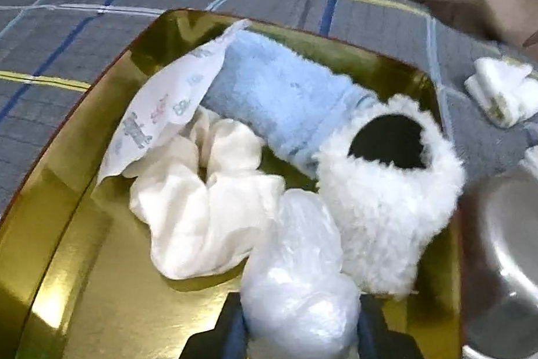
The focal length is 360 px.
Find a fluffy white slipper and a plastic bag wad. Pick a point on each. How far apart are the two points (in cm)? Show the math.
Fluffy white slipper: at (386, 206), depth ≈ 13.7 cm
Plastic bag wad: at (300, 300), depth ≈ 10.5 cm
Difference in the image plane ≈ 4.4 cm
Depth difference = 13.7 - 10.5 = 3.2 cm
Distance = sqrt(difference in the image plane^2 + depth difference^2) = sqrt(4.4^2 + 3.2^2) = 5.4 cm
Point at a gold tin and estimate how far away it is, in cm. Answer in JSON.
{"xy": [33, 269], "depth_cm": 12.5}
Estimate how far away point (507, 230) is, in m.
0.158
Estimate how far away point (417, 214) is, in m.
0.138
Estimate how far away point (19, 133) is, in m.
0.174
